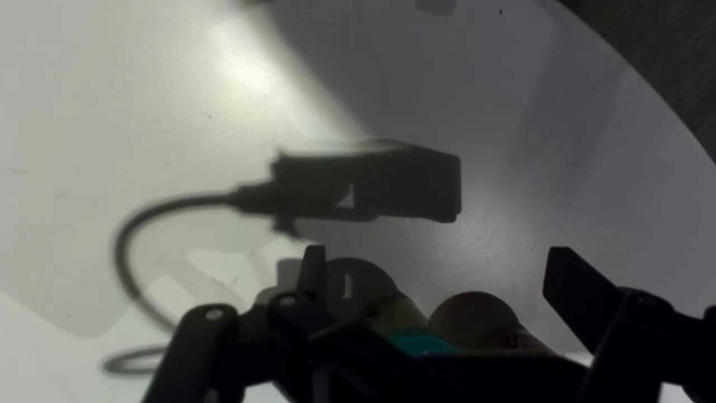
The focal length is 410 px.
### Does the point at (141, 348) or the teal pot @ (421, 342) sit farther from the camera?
point at (141, 348)

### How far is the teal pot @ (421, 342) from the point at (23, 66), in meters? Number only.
0.212

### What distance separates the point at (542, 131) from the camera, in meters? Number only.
0.207

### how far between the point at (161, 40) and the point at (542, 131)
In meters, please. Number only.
0.187

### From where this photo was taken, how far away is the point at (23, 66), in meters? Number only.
0.184

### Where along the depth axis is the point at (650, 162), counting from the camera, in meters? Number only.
0.214

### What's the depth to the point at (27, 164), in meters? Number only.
0.191

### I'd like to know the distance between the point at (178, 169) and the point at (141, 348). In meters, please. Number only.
0.096

